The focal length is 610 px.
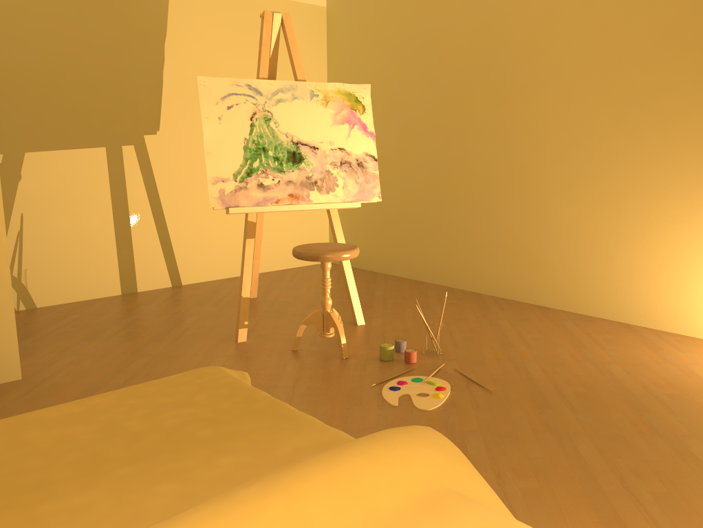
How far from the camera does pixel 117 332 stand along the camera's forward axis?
3.57 meters

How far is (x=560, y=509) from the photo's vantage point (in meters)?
1.79

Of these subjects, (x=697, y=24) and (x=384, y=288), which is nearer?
(x=697, y=24)

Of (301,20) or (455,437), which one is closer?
(455,437)

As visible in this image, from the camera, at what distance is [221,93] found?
3332 millimetres

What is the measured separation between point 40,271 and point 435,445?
371cm

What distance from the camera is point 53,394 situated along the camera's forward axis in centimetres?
266

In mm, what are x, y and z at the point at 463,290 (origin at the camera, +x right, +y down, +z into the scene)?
(848, 198, 4630)

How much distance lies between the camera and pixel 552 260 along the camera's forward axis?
405 cm

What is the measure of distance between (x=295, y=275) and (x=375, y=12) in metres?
2.26

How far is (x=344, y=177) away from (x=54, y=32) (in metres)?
2.19

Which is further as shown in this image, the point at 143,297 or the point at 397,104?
the point at 397,104

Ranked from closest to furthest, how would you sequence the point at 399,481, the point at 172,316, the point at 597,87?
the point at 399,481, the point at 597,87, the point at 172,316

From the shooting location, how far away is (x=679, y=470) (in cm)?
200

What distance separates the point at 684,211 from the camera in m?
3.39

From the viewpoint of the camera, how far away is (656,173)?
3.48 metres

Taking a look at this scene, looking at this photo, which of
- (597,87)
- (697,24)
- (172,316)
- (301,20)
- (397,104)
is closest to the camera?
(697,24)

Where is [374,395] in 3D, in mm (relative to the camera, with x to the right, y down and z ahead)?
(99, 568, 2635)

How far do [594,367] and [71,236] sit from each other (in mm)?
3452

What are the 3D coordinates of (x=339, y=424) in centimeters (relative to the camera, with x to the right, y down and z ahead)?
(-5, 62, 236)

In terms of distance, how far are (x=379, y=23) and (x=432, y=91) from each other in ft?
2.70

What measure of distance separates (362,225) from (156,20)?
7.54 ft

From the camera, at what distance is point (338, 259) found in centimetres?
301
